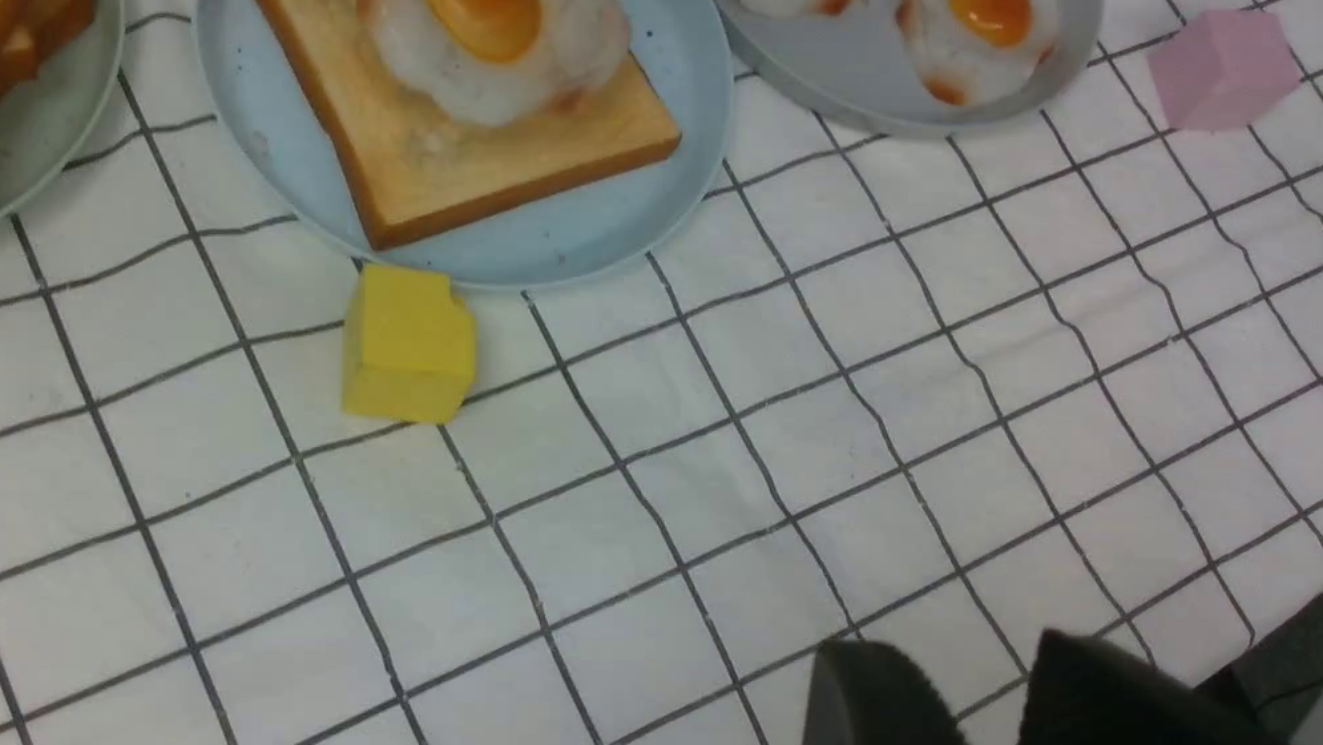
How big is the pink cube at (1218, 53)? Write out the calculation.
Real span ~ 5.3 cm
Edge pixels: (1203, 13), (1245, 125)
Apparent span = sqrt((1245 - 1203)**2 + (125 - 13)**2) = 120 px
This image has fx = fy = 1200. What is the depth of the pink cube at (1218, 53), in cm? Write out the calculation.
Depth = focal length * real span / apparent span = 1200 * 5.3 / 120 = 53.0 cm
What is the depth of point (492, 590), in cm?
37.5
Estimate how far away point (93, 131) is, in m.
0.393
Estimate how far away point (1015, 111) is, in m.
0.484
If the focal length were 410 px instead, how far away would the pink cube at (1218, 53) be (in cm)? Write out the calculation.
Depth = focal length * real span / apparent span = 410 * 5.3 / 120 = 18.1 cm
